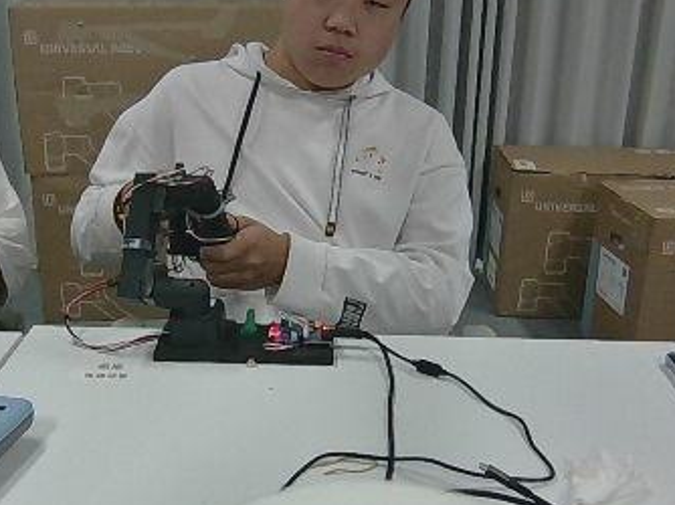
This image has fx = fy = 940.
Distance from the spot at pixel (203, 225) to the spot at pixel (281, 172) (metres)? 0.28 meters.
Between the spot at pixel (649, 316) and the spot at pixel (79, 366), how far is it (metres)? 1.94 meters.
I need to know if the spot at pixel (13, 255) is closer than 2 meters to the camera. Yep.
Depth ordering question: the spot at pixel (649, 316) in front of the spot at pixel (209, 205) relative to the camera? Nope.
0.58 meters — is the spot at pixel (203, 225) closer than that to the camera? Nope.
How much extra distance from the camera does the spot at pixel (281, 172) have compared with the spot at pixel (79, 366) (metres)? 0.38 meters.
